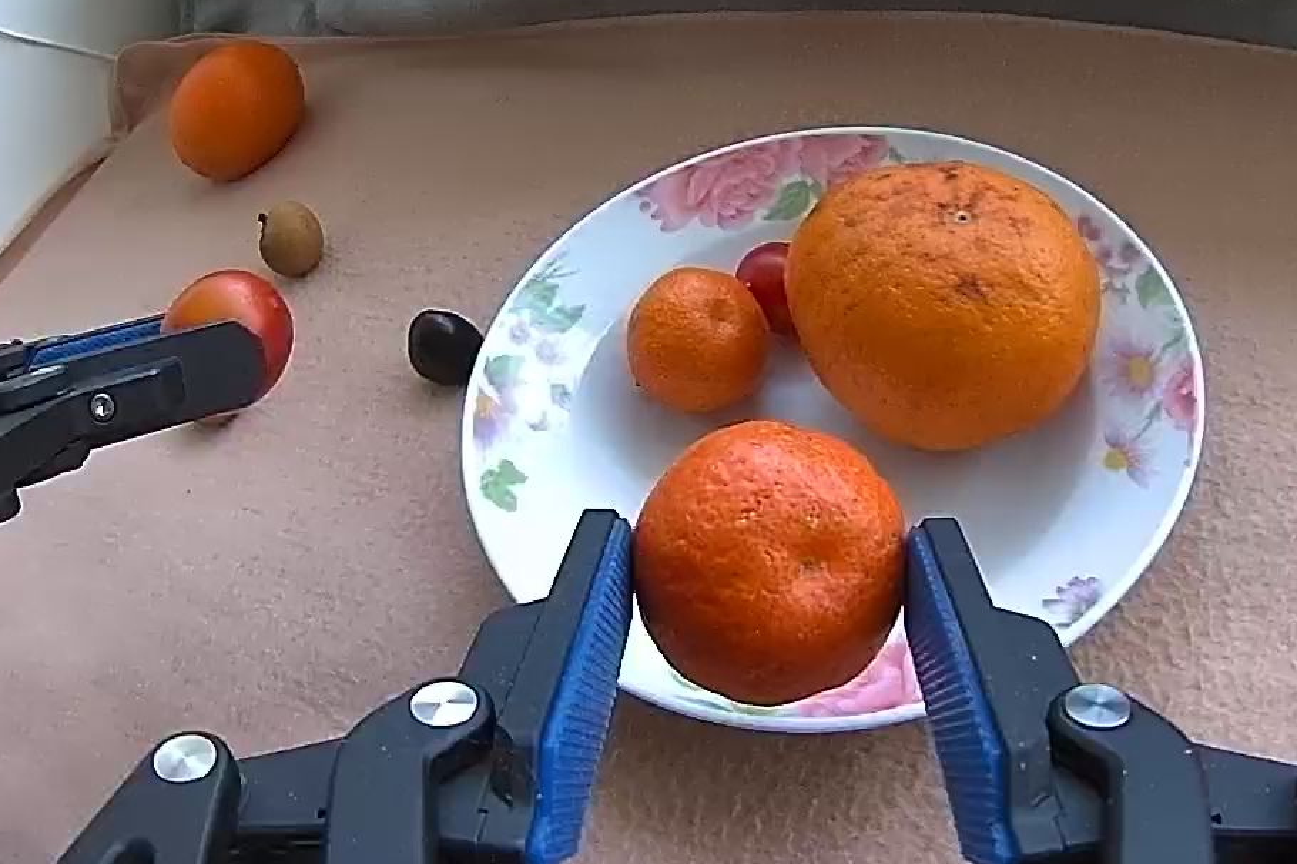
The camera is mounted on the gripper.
Which side of the tiny red tomato at 250,300 needs a block so the large orange at 947,294 can't slide sideways into it, left or right, from the camera's view? right
If this image were projected onto a see-through screen, is the large orange at 947,294 on the right or left for viewers on the projector's side? right
In which direction, right or left, would the flowery plate at 1073,506 travel across the frame if it were taken away from the middle? right
